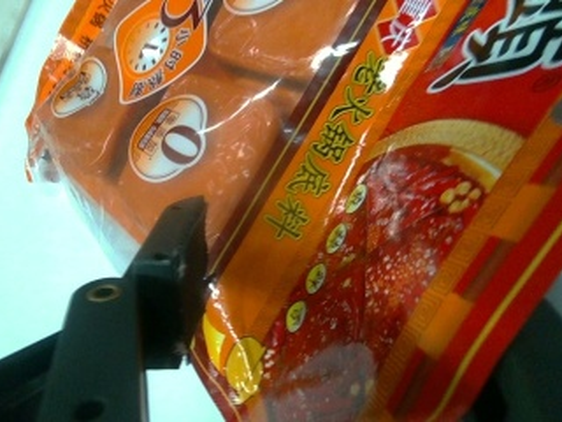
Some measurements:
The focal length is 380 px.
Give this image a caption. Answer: A black gripper at a shiny red and orange food packet with Chinese writing.
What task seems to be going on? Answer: The gripper seems to be grasping or handling a packaged food item.
Can you tell how far point (197, 139) is from the camera? Answer in inches. Answer in JSON. Answer: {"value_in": 5.2}
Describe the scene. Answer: A glossy red and orange plastic packet with Chinese characters fills most of the view, with a picture of red, oily food on its front and a see-through section showing orange-brown blocks. Black gripper parts reach in from the lower left and lower right. The surface behind is pale and plain.
Is the packet at pixel (364, 176) less than 10in out from the lens? Answer in JSON. Answer: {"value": true}
Tell me the distance between the camera and point (281, 341). Answer in inches. Answer in JSON. Answer: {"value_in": 4.1}
